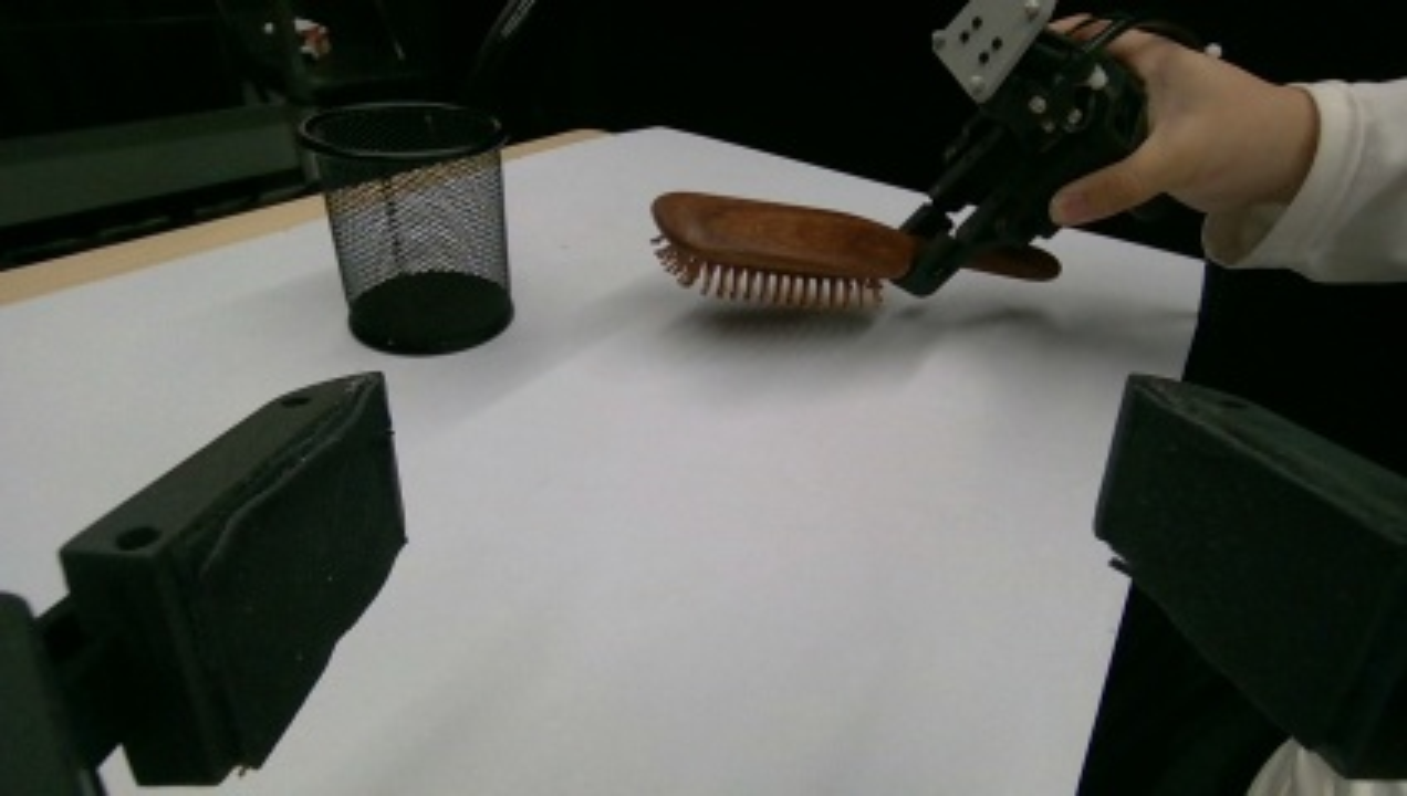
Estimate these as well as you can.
Query: Is it true or false that the wooden paddle hairbrush lies on the side of the cup opposite the left?
Result: true
Query: Which way, right or left, should you tell someone standing behind the camera and facing the same way to turn so the cup is straight ahead?
Result: left
